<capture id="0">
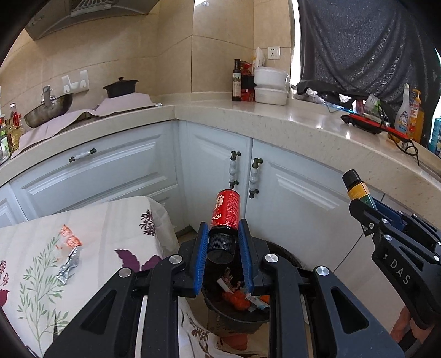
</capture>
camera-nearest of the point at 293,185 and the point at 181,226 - the point at 293,185
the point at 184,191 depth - 86.8 cm
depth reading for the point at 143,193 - 70.8 cm
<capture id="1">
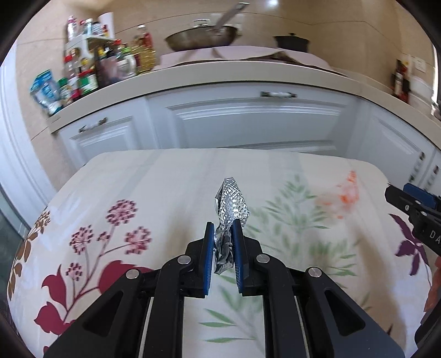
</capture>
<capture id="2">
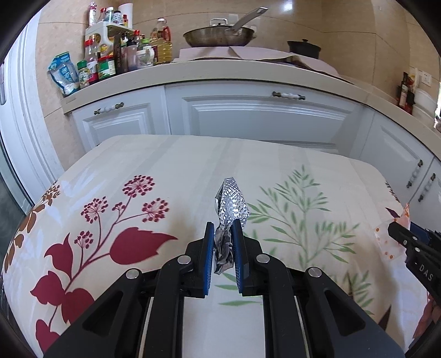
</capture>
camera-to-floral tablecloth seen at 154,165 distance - 29.2 cm
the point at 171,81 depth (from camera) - 41.1 cm
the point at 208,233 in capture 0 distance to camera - 11.9 cm
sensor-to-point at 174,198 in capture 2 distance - 22.7 cm
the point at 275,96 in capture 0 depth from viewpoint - 72.0 cm
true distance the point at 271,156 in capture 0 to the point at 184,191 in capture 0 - 57.7 cm
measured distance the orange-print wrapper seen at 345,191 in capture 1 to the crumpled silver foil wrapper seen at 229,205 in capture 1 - 21.9 cm
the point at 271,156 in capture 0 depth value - 39.9 cm
